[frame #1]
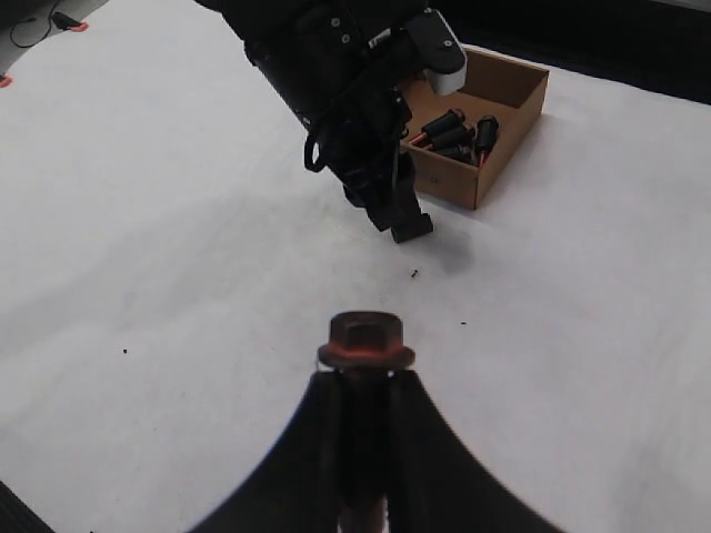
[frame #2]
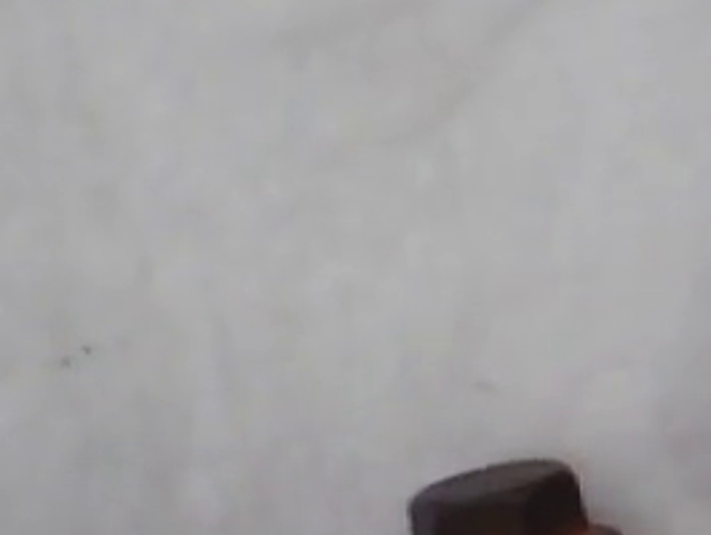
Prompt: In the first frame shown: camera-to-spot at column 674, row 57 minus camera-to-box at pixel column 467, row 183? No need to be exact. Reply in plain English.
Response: The spot at column 674, row 57 sits 11 centimetres further back.

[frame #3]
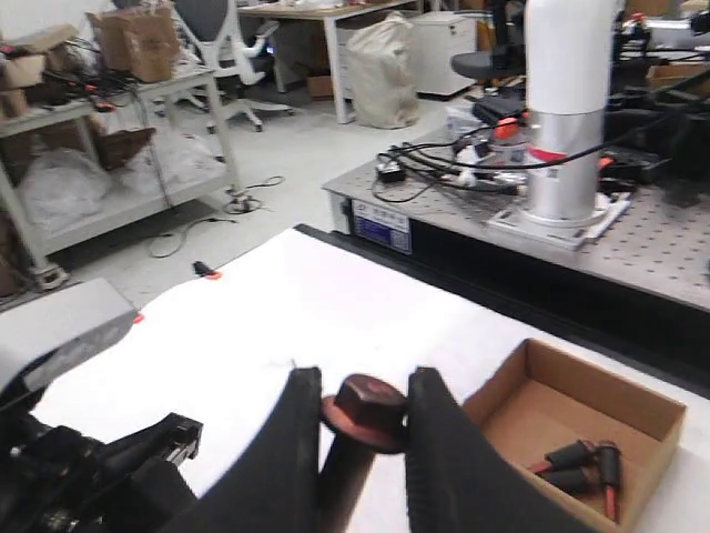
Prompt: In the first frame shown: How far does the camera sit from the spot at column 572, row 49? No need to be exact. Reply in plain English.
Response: Its depth is about 61 centimetres.

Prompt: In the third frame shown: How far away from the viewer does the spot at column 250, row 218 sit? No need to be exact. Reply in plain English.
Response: It's roughly 271 centimetres from the lens.

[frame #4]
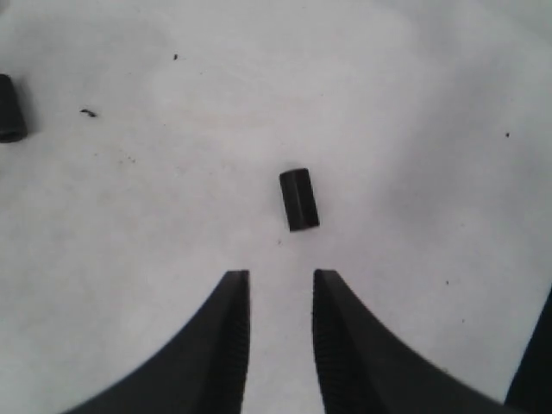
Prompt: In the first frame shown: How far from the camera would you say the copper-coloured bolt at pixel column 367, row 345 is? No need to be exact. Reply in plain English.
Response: Depth: 10 centimetres.

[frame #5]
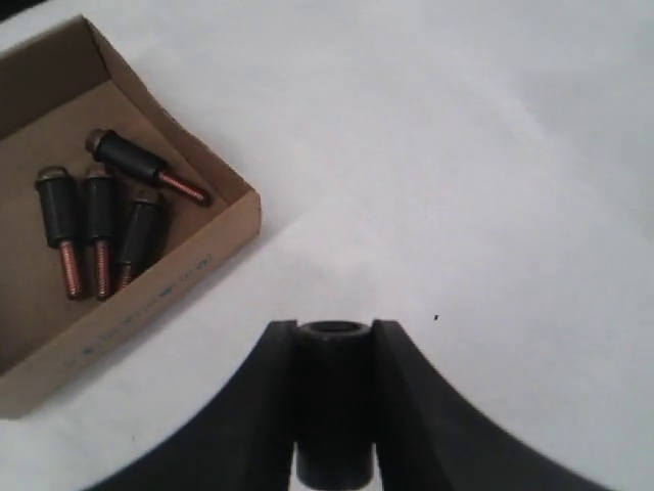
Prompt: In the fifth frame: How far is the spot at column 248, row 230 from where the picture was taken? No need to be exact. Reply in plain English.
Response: Approximately 27 centimetres.

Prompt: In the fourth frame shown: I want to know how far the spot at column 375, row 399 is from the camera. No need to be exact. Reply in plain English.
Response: Maybe 6 centimetres.

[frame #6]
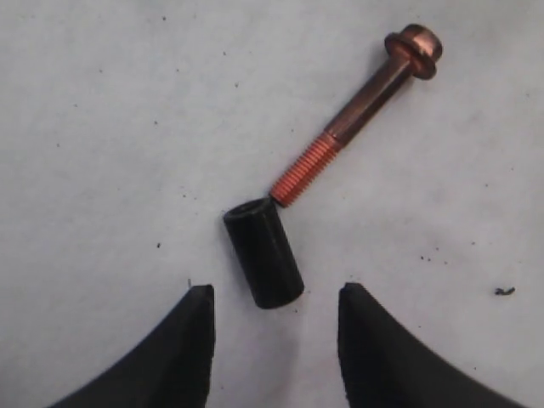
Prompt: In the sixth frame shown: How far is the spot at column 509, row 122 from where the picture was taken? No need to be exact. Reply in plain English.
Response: Looks like 17 centimetres.

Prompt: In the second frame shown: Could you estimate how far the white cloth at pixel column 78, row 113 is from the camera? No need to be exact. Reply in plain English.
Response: The white cloth at pixel column 78, row 113 sits about 13 centimetres away.

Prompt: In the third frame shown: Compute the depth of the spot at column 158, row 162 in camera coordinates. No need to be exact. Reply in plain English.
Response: 260 centimetres, roughly.

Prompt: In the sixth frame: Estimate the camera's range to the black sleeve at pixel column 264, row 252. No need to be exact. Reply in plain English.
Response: 14 centimetres, roughly.

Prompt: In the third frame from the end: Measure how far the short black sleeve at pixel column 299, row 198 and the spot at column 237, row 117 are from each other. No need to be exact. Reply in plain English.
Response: Best guess: 6 centimetres.

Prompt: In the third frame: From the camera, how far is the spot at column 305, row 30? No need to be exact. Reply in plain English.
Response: Around 418 centimetres.

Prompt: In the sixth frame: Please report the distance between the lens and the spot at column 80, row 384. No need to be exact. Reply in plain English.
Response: I'd say 16 centimetres.

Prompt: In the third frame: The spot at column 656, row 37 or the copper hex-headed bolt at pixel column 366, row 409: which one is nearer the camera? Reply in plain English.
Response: The nearer one is the copper hex-headed bolt at pixel column 366, row 409.

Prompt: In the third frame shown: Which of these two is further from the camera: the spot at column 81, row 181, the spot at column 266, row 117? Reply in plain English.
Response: Farther: the spot at column 266, row 117

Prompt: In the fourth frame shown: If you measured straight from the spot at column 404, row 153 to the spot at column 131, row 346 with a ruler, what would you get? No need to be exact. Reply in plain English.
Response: Looks like 19 centimetres.

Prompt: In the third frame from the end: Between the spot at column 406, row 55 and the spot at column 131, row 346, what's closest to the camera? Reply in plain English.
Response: Going with the spot at column 131, row 346.

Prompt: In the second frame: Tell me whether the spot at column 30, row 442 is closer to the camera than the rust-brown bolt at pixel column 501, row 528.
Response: No

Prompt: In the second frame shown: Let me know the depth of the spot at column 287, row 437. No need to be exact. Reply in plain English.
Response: Depth: 13 centimetres.

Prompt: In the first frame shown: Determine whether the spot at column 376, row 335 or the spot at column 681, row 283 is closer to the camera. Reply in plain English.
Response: The spot at column 376, row 335, I think.

